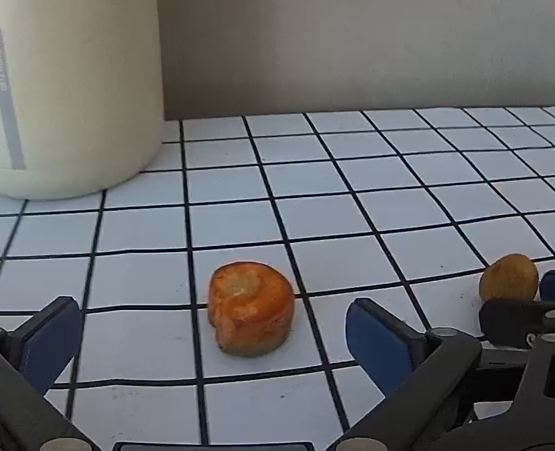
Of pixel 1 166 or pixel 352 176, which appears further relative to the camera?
pixel 352 176

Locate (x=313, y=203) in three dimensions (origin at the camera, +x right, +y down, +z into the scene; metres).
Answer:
(0.020, -0.012, 0.286)

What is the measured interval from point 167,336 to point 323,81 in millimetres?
288

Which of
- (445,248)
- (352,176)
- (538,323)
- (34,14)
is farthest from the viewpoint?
(352,176)

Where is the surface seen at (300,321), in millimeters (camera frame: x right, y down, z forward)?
(10, 40, 210)

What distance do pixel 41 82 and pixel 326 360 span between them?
192 millimetres

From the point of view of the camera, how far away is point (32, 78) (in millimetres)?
229

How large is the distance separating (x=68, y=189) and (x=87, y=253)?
0.053 metres

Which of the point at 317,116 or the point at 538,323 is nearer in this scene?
the point at 538,323

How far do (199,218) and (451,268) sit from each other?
135mm

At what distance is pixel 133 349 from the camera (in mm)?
191

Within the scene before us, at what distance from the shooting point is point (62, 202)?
10.88 inches

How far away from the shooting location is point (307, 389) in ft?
0.593

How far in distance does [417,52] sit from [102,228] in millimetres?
313

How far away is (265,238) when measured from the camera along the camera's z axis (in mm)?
258

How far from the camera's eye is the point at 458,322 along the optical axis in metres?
0.210

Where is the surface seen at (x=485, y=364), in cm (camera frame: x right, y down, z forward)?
(4.1, 2.7, 9.1)

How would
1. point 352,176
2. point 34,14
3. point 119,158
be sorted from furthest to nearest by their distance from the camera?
1. point 352,176
2. point 119,158
3. point 34,14

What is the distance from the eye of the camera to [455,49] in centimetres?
42.4

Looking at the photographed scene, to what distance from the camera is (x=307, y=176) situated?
12.26 inches

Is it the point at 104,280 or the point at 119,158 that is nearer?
the point at 104,280

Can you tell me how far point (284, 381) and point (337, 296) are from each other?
53mm

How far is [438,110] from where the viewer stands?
1.351ft
